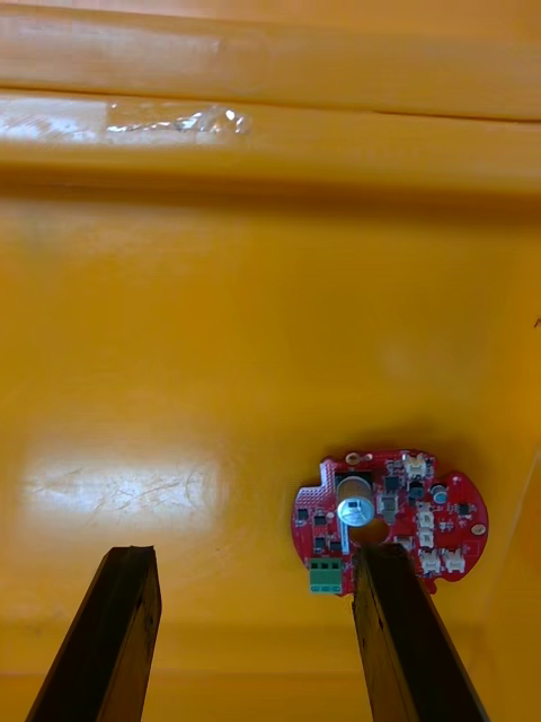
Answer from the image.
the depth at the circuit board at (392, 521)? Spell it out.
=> two hundred one millimetres
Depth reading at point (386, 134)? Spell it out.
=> one hundred one millimetres
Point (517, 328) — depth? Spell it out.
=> one hundred eighty-seven millimetres
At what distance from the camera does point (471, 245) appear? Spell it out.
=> one hundred seventy-four millimetres
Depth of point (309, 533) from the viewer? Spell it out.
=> two hundred sixteen millimetres
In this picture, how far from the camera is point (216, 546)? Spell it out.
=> two hundred twenty-one millimetres
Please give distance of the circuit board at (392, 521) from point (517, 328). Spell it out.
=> one hundred one millimetres
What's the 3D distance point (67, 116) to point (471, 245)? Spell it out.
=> one hundred forty-eight millimetres
